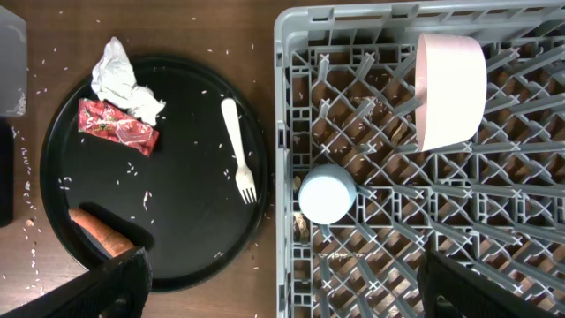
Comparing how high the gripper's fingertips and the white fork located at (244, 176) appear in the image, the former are lower.
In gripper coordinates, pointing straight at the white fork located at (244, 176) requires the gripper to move down.
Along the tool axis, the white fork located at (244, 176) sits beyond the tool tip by 11.8 in.
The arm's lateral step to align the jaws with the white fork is 2.2 in left.
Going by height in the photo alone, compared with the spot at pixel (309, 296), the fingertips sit higher.
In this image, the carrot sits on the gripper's left.
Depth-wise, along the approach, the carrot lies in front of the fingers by 10.2 in.
